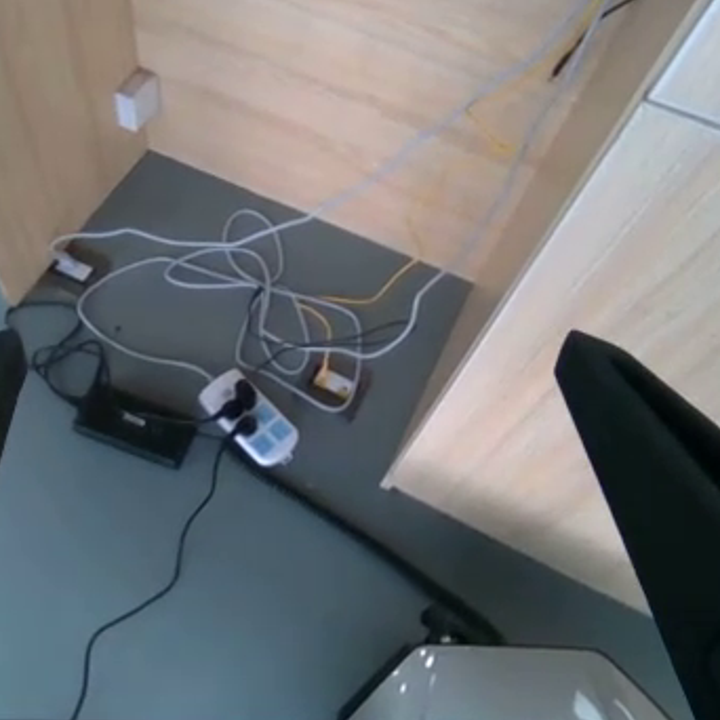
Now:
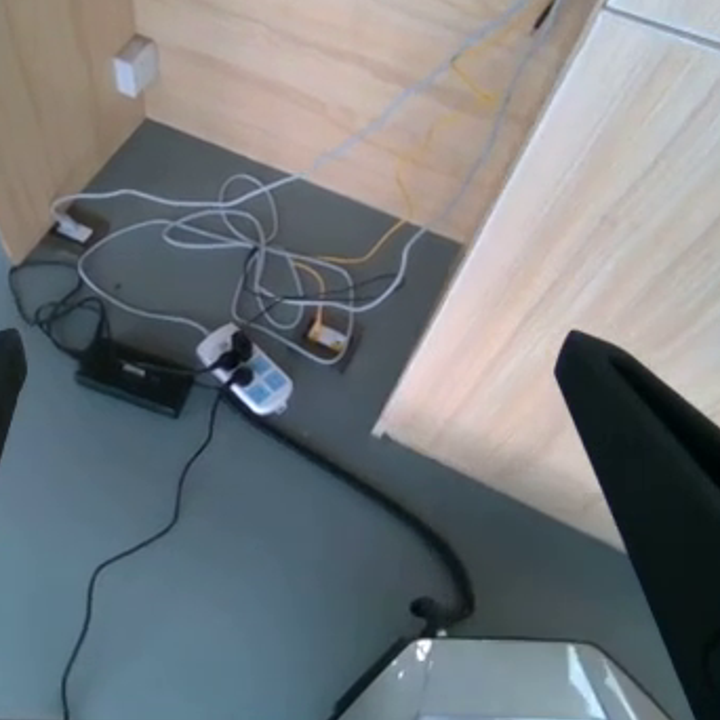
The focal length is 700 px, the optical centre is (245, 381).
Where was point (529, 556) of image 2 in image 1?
[543, 619]
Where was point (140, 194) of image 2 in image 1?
[142, 234]
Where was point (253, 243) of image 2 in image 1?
[258, 283]
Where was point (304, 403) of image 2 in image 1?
[309, 452]
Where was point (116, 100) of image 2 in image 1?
[117, 134]
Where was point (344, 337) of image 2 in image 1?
[351, 384]
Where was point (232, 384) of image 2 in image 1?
[236, 434]
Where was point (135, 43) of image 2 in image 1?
[137, 77]
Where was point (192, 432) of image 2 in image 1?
[194, 485]
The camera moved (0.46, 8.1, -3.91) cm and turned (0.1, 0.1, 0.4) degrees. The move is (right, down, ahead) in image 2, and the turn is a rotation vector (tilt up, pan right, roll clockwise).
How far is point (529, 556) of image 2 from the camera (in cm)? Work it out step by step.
Match in image 1: (543, 619)
Lens distortion: small
Corrected for the turn = (543, 619) rotated by (-0.1, -0.1, -0.4) degrees = (543, 618)
Parallax in y = 618 - 556 = 62 px
Pixels from centre = 618 - 381 = 237 px
Depth = (focal length * move down - pixels from centre * move ahead) / parallax = (700 * 8.1 - 237 * (-3.91)) / 62 = (5670 - (-926.67)) / 62 = 6596.67 / 62 = 106.4 cm
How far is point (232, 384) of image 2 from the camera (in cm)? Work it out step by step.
Match in image 1: (236, 434)
Lens distortion: small
Corrected for the turn = (236, 434) rotated by (-0.1, -0.1, -0.4) degrees = (235, 435)
Parallax in y = 435 - 384 = 51 px
Pixels from centre = 435 - 381 = 54 px
Depth = (focal length * move down - pixels from centre * move ahead) / parallax = (700 * 8.1 - 54 * (-3.91)) / 51 = (5670 - (-211.14)) / 51 = 5881.14 / 51 = 115.3 cm
